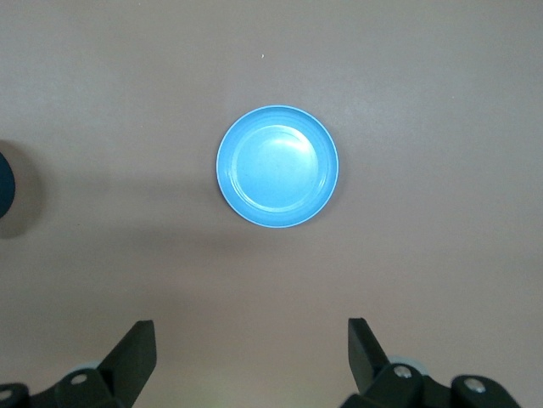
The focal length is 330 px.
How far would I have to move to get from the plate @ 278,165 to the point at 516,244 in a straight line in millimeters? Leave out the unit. 435
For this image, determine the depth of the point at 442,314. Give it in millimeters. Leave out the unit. 591
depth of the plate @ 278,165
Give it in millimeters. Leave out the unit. 547
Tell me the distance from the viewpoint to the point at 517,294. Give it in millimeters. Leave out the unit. 581
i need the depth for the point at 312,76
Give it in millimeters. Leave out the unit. 526
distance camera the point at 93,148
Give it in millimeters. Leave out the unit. 554
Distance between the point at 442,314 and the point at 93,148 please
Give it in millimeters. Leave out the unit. 681
